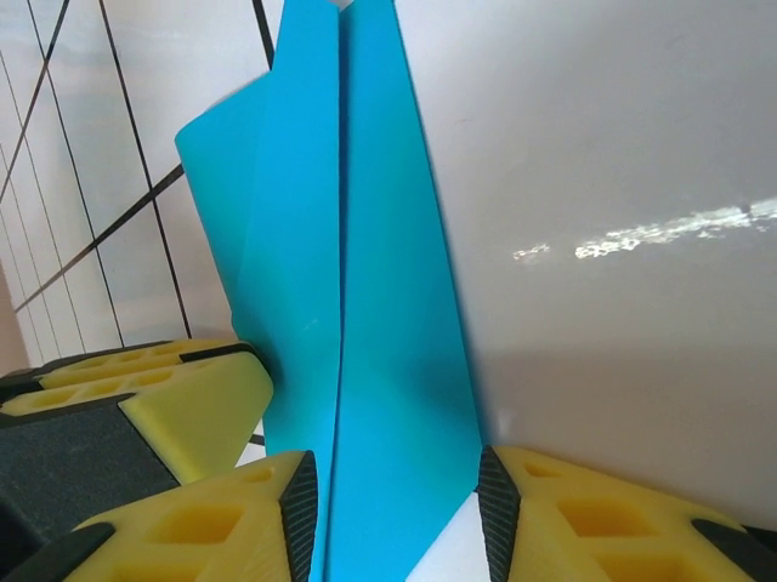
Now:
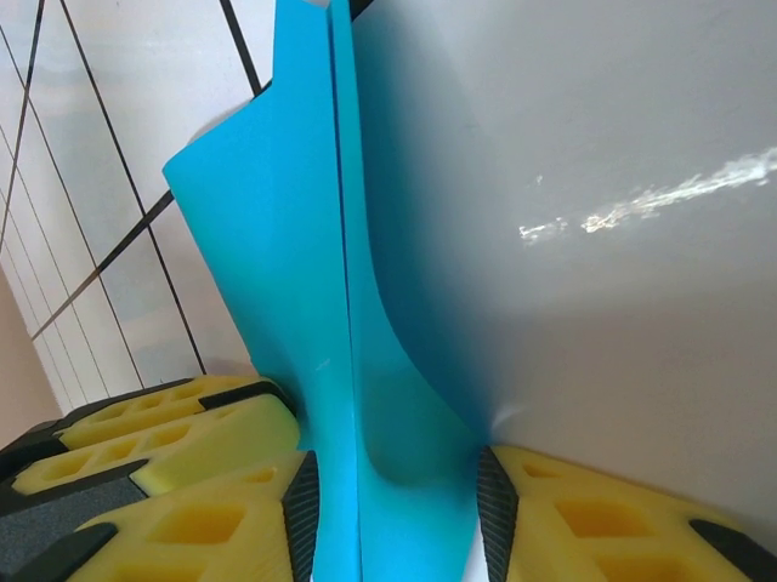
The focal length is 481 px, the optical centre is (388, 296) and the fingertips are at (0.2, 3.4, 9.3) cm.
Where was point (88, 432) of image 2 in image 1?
[67, 376]
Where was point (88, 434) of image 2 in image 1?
[68, 378]
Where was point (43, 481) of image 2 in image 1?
[30, 408]
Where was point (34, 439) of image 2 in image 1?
[12, 381]
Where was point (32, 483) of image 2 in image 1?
[19, 408]
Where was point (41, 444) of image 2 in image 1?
[20, 385]
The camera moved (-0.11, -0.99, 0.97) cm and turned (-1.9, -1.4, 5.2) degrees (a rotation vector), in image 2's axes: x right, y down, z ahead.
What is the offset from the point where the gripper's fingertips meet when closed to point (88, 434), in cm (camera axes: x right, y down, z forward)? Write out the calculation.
In image 1: (68, 378)
Lens distortion: small
Corrected for the turn = (68, 378) rotated by (1.9, 1.4, -5.2) degrees = (94, 388)
Parallax in y = 388 - 434 = -46 px
Pixels from centre = 388 - 296 = 92 px
Depth = (focal length * move down - pixels from centre * move ahead) / parallax = (481 * (-0.99) - 92 * 0.97) / (-46) = (-476.19 - 89.24) / (-46) = -565.43 / (-46) = 12.3 cm
Right of the camera = (x - centre x) * depth / focal length = (88 - 388) * 12.3 / 481 = -7.7 cm
Down from the camera = (y - centre y) * depth / focal length = (434 - 296) * 12.3 / 481 = 3.5 cm
From the fingertips = (right, down, depth) - fingertips = (-7.7, 3.5, 12.3) - (0.2, 3.4, 9.3) = (-7.9, 0.1, 3.0) cm
Between the fingers? no
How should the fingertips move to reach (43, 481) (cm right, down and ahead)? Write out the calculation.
In image 1: (30, 408)
Lens distortion: small
Corrected for the turn = (30, 408) rotated by (1.9, 1.4, -5.2) degrees = (61, 420)
Parallax in y = 420 - 481 = -61 px
Pixels from centre = 420 - 296 = 124 px
Depth = (focal length * move down - pixels from centre * move ahead) / parallax = (481 * (-0.99) - 124 * 0.97) / (-61) = (-476.19 - 120.28) / (-61) = -596.47 / (-61) = 9.8 cm
Right of the camera = (x - centre x) * depth / focal length = (43 - 388) * 9.8 / 481 = -7.0 cm
Down from the camera = (y - centre y) * depth / focal length = (481 - 296) * 9.8 / 481 = 3.8 cm
From the fingertips = (right, down, depth) - fingertips = (-7.0, 3.8, 9.8) - (0.2, 3.4, 9.3) = (-7.2, 0.4, 0.5) cm
Between the fingers? no
